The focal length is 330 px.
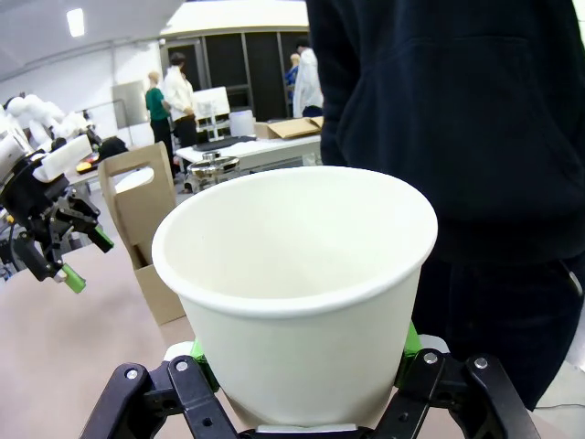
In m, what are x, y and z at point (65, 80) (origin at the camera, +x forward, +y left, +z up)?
(4.609, 4.103, 2.650)

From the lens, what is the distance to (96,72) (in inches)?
192.01

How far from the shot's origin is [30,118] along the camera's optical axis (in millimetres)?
1534

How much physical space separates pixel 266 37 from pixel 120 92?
10.375 feet

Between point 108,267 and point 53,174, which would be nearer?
point 53,174

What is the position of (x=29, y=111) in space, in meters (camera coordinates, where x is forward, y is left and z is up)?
(1.454, 1.568, 0.695)

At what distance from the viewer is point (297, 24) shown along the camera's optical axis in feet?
19.92

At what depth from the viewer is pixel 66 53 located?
444.4cm

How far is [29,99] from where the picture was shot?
1420mm

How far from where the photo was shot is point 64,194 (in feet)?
1.22

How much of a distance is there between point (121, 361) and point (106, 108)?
6.24 meters

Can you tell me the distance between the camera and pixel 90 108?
501.9 centimetres

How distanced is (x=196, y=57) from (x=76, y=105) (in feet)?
8.09

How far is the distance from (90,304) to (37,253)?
0.21 m

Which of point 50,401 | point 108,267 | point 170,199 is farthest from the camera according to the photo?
point 108,267

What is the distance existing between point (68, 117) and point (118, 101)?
13.938 feet

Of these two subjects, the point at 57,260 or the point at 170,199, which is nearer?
the point at 57,260

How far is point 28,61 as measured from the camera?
406.4 centimetres

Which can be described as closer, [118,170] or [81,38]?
[118,170]

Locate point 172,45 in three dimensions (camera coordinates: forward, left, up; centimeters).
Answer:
(537.6, 227.1, 344.7)

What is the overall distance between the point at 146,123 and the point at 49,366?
6.21 metres

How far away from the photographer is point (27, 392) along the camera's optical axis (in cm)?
29.2

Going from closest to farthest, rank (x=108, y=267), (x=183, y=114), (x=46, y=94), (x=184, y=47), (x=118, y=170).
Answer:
(x=118, y=170), (x=108, y=267), (x=183, y=114), (x=46, y=94), (x=184, y=47)
